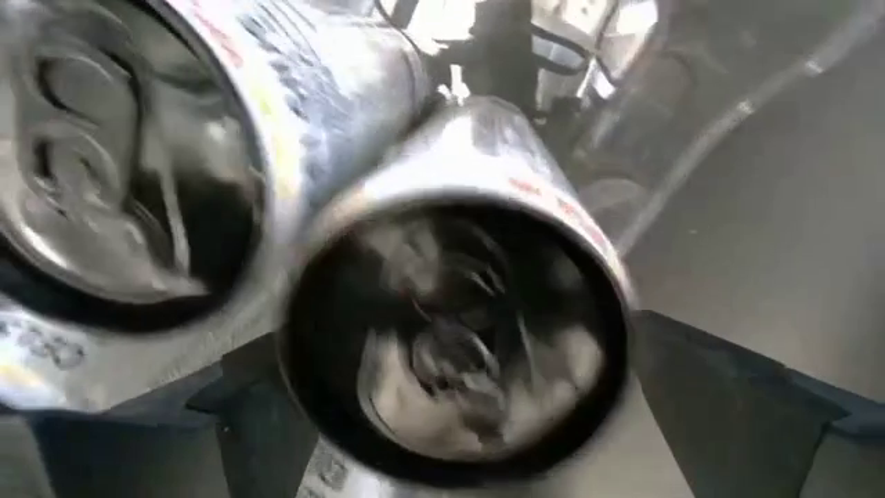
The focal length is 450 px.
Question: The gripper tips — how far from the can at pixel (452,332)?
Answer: 3.9 cm

